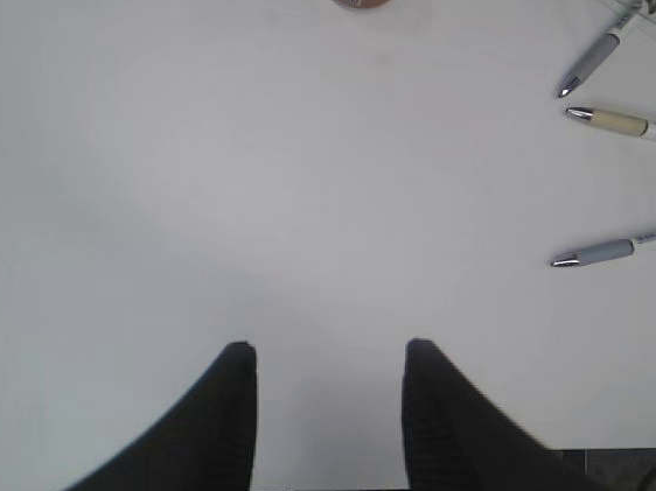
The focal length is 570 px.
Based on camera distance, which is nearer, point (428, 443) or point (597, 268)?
point (428, 443)

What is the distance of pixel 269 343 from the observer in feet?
1.246

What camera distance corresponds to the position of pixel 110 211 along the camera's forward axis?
0.368 metres

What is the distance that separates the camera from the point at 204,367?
0.376 m

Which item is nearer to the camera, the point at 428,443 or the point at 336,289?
the point at 428,443

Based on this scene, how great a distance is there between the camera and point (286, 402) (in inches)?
15.03

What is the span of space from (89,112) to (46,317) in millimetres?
134

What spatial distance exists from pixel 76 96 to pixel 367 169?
0.634ft

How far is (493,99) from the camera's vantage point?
39.3 cm

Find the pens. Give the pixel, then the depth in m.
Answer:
(629, 125), 0.394 m

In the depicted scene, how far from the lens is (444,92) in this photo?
15.33 inches

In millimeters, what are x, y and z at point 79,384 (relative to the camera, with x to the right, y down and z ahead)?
(-158, 88, 368)

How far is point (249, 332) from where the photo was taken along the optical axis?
37.8cm

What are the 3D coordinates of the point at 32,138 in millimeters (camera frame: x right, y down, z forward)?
(-188, -68, 363)

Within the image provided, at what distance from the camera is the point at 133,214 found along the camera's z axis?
1.213 feet

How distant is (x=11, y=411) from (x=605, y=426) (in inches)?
15.45

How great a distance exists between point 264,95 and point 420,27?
116 mm
